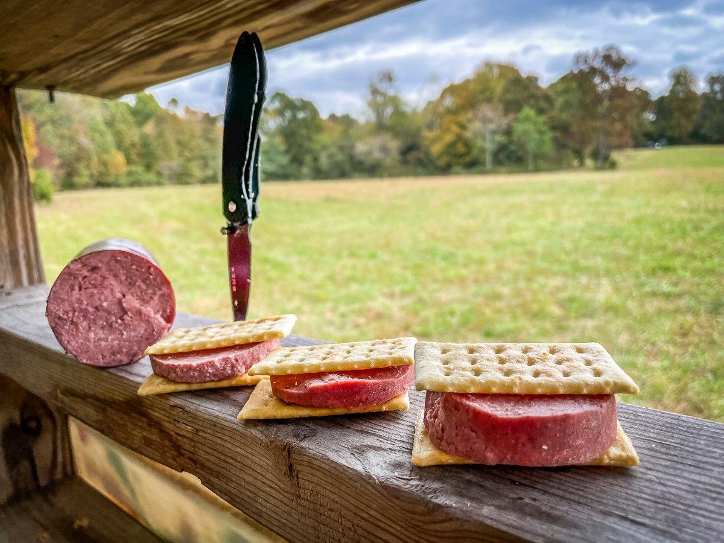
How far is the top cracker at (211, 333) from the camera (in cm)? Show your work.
Edges: (152, 344), (294, 325)
Physical size ≈ 6.7 cm
Size in the image = sqrt((294 - 152)^2 + (344 - 325)^2) = 143 px
Focal length ≈ 500 px
Distance = focal length * physical size / size in the image = 500 * 6.7 / 143 = 23.4 cm
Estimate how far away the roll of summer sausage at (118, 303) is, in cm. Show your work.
Edges: (46, 302), (175, 302)
Physical size ≈ 6.7 cm
Size in the image = 175 - 46 = 129 px
Distance = focal length * physical size / size in the image = 500 * 6.7 / 129 = 26.0 cm
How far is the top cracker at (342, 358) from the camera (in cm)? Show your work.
Edges: (252, 365), (414, 352)
Physical size ≈ 6.3 cm
Size in the image = sqrt((414 - 252)^2 + (365 - 352)^2) = 163 px
Distance = focal length * physical size / size in the image = 500 * 6.3 / 163 = 19.3 cm
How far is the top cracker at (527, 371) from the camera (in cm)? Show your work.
Edges: (414, 368), (622, 369)
Physical size ≈ 6.7 cm
Size in the image = sqrt((622 - 414)^2 + (369 - 368)^2) = 208 px
Distance = focal length * physical size / size in the image = 500 * 6.7 / 208 = 16.1 cm
